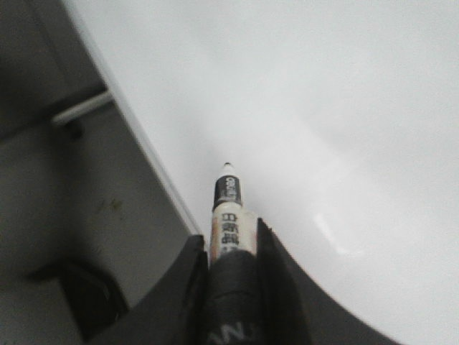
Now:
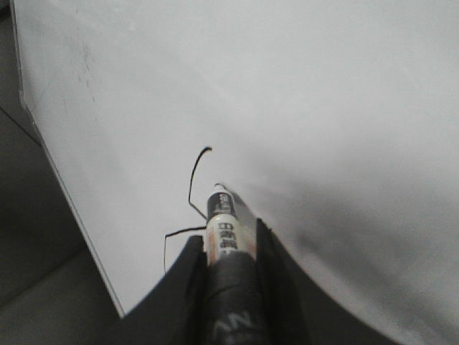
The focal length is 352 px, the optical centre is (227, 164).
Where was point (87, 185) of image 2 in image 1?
[114, 15]
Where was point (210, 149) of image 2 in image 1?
out of view
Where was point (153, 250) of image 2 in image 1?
[199, 60]
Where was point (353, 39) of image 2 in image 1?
out of view
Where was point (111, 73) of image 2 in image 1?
out of view
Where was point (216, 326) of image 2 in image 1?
on the gripper
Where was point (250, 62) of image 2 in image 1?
out of view
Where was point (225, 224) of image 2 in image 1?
moved
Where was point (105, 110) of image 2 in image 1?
out of view
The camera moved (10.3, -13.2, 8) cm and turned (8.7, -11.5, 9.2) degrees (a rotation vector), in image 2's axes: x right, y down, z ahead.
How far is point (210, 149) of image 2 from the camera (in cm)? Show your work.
In image 1: out of view, so can't triangulate
Depth ≈ 21.4 cm
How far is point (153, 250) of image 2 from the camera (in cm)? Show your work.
In image 1: (199, 60)
Lens distortion: small
With the camera's turn undone = (199, 60) rotated by (-8.7, 11.5, -9.2) degrees = (258, 116)
Disparity in y = 116 - 250 = -134 px
Pixels from centre = 116 - 164 = -48 px
Depth = (focal length * move down - pixels from centre * move ahead) / disparity = (352 * (-13.2) - (-48) * 8) / (-134) = (-4646.4 - (-384)) / (-134) = -4262.4 / (-134) = 31.8 cm
